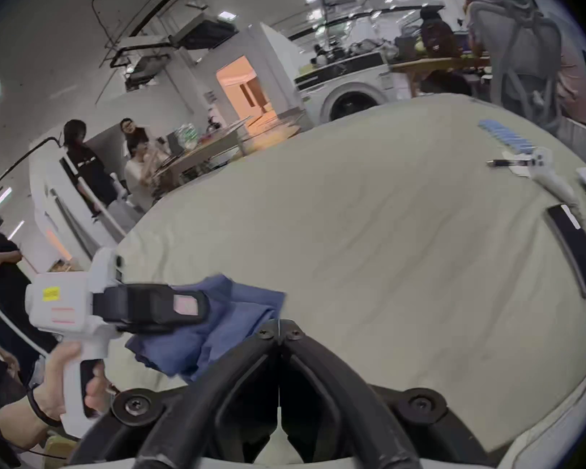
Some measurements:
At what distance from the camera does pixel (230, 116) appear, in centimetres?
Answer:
547.5 centimetres.
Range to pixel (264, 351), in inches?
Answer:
3.0 inches.
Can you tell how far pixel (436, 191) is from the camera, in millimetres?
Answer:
287 millimetres.
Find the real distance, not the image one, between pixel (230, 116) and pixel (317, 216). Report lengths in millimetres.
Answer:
6539 millimetres.
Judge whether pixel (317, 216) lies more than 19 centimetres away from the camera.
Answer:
Yes.
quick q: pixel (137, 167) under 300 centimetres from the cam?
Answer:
Yes.
